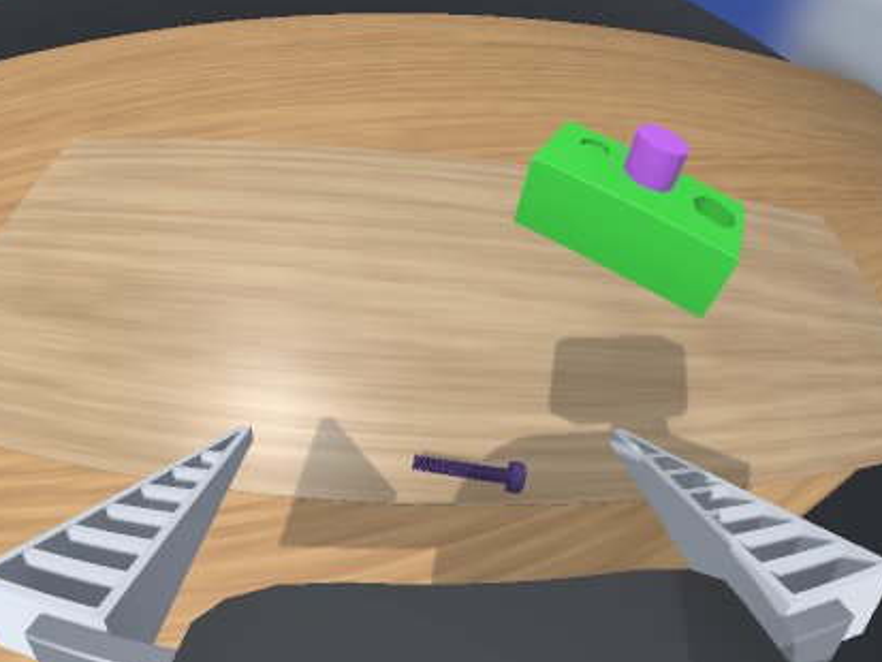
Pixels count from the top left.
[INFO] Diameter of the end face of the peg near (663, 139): 30 millimeters
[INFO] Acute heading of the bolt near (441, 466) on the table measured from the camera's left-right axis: 6 deg
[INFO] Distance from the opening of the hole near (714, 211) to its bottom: 12 millimeters
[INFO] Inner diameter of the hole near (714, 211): 26 millimeters
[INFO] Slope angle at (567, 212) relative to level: 90 deg
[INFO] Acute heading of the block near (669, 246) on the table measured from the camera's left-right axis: 31 deg
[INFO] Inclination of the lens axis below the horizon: 49 deg
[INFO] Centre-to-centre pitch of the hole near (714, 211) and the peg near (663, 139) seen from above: 41 millimeters
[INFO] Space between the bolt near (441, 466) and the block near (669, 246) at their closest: 133 millimeters
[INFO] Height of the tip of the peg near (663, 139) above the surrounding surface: 23 millimeters
